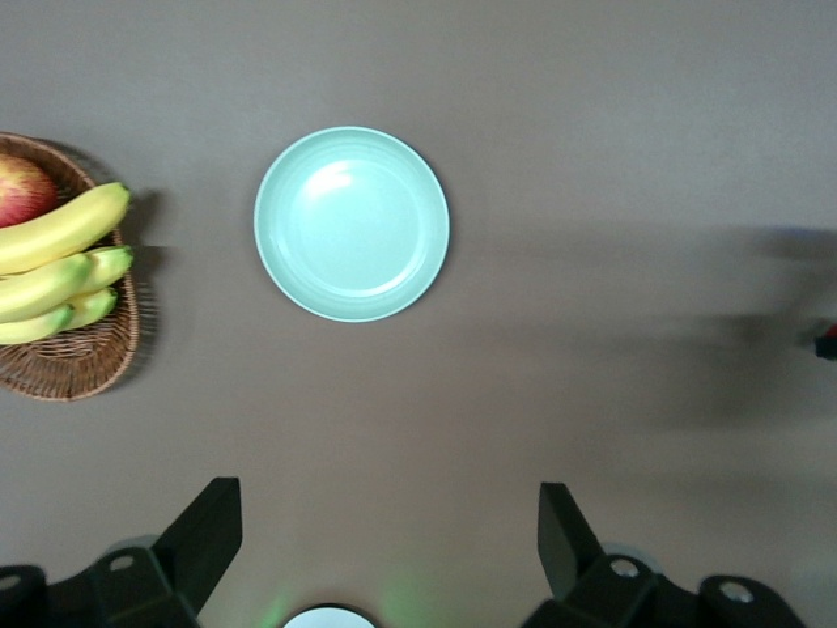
If I wanted my jaws lined up with the plate at column 353, row 221, how far would I slide sideways, in centimetres? That's 6.3 cm to the left.
Would the jaws have to travel up or down in the wrist-cam image to be aimed directly at the plate at column 353, row 221? Looks like up.
